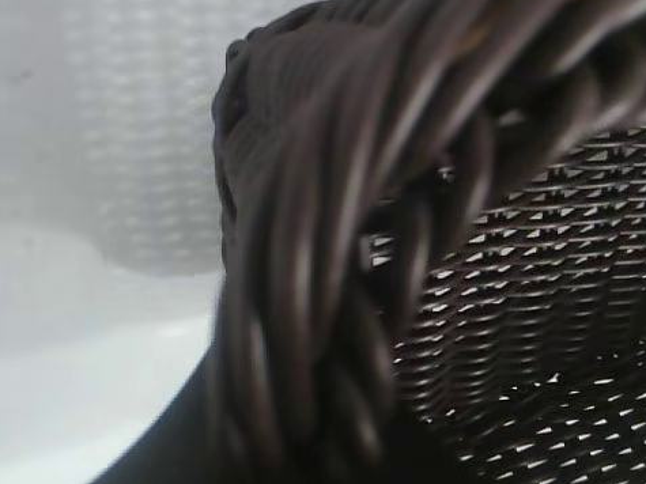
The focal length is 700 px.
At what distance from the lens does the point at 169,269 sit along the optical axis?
236 mm

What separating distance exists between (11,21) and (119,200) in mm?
61

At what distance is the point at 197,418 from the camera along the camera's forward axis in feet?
0.282

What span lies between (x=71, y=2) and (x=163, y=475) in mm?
154

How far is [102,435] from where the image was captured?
0.843ft

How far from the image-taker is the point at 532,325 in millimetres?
224

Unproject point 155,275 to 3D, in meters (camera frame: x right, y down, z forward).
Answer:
(-0.056, 0.011, 0.235)

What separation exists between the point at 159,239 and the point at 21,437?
0.087 m

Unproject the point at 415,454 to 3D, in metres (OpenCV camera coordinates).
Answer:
(0.010, 0.024, 0.081)

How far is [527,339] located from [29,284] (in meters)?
0.157

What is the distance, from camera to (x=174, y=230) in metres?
0.230

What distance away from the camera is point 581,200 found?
8.34 inches

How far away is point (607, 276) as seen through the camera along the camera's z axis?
0.227 metres

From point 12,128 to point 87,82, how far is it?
0.025 metres

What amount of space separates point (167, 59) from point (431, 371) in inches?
4.85

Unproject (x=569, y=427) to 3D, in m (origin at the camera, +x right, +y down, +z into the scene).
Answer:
(0.077, 0.058, 0.229)

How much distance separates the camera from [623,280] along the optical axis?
0.757ft

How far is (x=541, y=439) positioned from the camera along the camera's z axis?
22.6 cm
